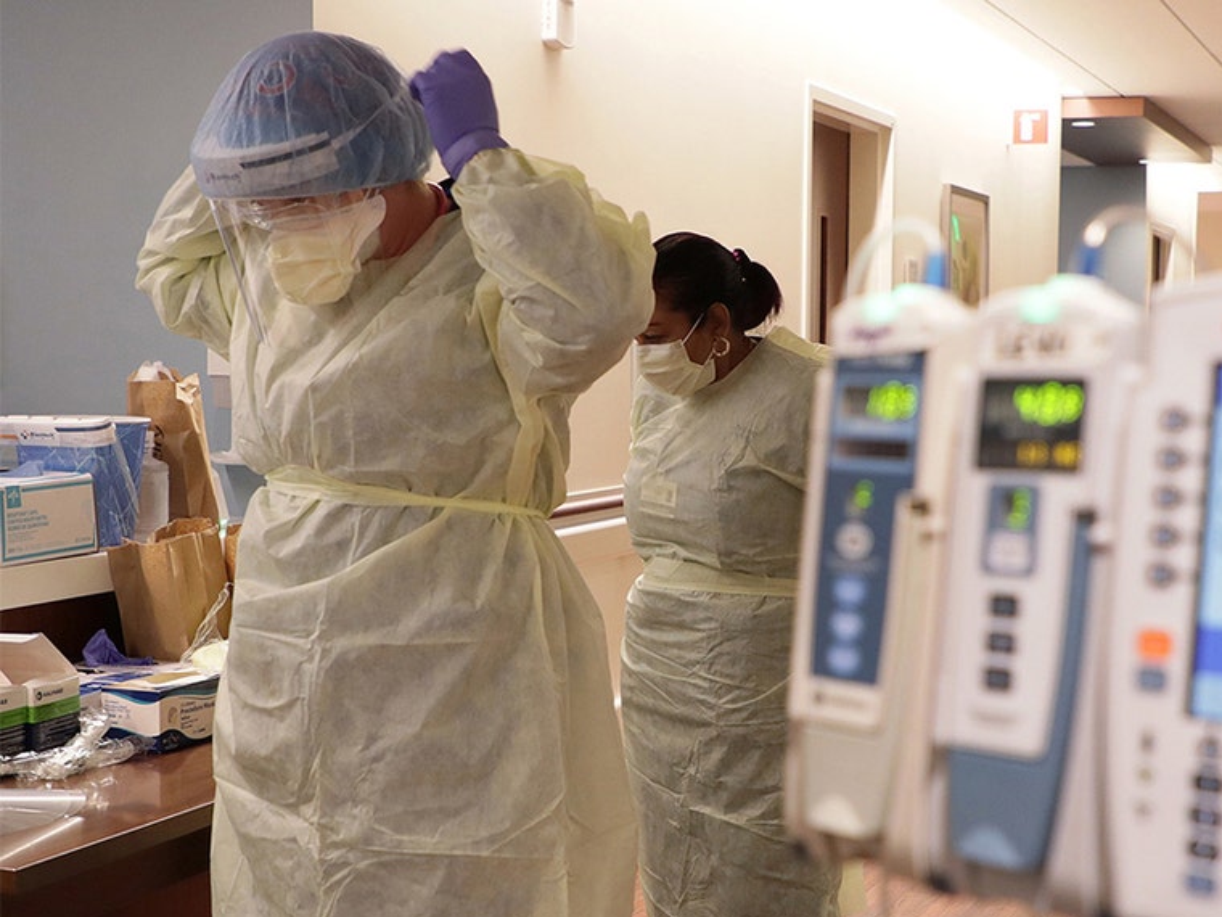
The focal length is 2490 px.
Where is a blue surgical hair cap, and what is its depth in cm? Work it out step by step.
Pixel: (309, 123)
Opposite edges: (195, 137), (422, 106)
Span in the image = sqrt((422 - 195)^2 + (137 - 106)^2) = 229 px
True span: about 23.6 cm
Depth = focal length * true span / span in the image = 2490 * 23.6 / 229 = 256.6 cm
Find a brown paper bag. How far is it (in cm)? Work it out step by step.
Pixel: (177, 439)
Opposite edges: (151, 362), (206, 518)
Span in the image = sqrt((206 - 151)^2 + (518 - 362)^2) = 165 px
True span: about 24.6 cm
Depth = focal length * true span / span in the image = 2490 * 24.6 / 165 = 371.2 cm
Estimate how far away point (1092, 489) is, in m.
1.683
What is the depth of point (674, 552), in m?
3.282
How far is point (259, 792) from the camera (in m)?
2.657
